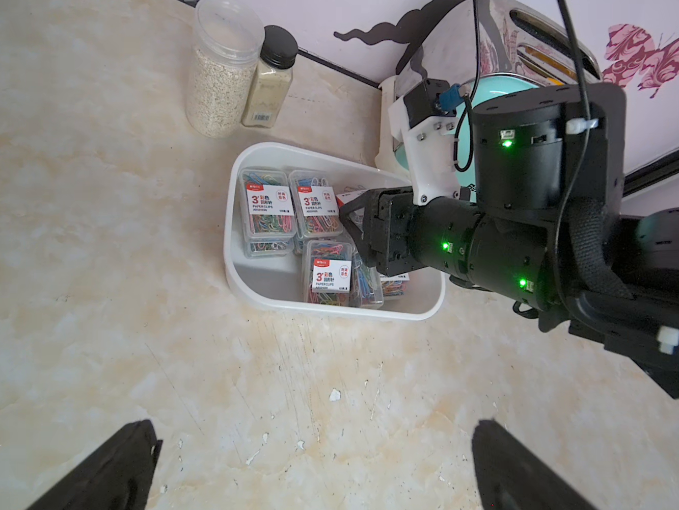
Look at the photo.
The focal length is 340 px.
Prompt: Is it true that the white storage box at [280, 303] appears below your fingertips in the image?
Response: no

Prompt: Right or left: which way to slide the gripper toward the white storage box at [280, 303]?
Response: left

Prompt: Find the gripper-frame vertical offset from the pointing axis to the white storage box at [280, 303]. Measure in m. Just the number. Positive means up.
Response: -0.083

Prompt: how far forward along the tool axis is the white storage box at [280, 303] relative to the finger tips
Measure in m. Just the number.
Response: 0.181

